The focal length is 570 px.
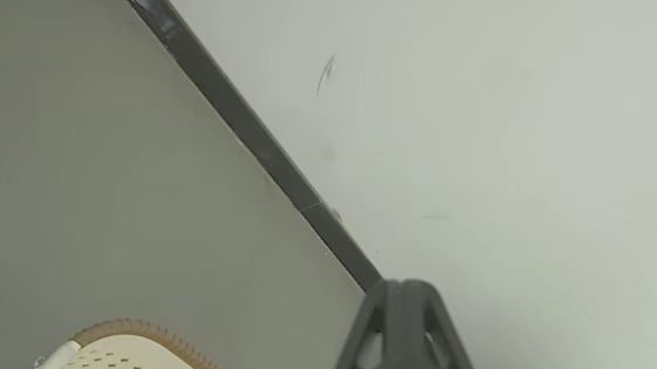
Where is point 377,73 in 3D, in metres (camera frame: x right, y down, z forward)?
(0.071, -0.154, 0.814)

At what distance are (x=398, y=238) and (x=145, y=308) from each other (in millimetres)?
434

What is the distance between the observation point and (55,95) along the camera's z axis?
702 millimetres

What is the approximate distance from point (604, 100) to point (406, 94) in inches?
10.56

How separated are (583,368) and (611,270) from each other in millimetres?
247

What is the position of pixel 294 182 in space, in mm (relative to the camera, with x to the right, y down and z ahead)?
(-52, -3, 951)

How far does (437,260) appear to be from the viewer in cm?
95.2

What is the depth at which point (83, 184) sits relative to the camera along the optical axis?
0.68m

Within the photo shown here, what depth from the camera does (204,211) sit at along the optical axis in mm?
807

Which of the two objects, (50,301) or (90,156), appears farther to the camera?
(90,156)

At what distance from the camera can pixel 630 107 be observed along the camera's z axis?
71.8 cm

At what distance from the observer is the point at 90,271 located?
0.64m

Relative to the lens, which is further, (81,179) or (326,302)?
(326,302)

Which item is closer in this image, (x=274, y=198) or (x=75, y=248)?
(x=75, y=248)

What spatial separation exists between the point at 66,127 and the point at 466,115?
1.641ft

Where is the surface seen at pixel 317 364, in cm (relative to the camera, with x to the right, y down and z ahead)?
(-1.6, 27.4, 85.4)

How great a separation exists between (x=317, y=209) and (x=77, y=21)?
1.387 ft

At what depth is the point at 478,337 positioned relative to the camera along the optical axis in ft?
3.35

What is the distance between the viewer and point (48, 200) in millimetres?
643

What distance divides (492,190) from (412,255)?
7.60 inches

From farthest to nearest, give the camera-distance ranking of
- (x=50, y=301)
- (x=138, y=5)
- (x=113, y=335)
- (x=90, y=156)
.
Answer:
(x=138, y=5) > (x=90, y=156) > (x=50, y=301) > (x=113, y=335)

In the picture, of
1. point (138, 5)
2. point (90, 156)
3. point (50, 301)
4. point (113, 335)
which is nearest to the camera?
point (113, 335)

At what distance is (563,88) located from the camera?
738 millimetres
